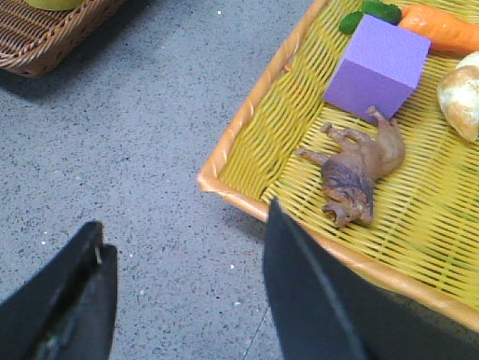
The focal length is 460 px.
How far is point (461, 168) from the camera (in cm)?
38.6
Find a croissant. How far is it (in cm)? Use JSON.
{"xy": [458, 85], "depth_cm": 39.1}
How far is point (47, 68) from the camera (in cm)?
47.2
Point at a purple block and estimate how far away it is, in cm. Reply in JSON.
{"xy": [380, 66], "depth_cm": 37.5}
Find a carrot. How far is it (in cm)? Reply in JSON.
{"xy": [451, 34], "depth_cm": 43.4}
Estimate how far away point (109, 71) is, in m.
0.49
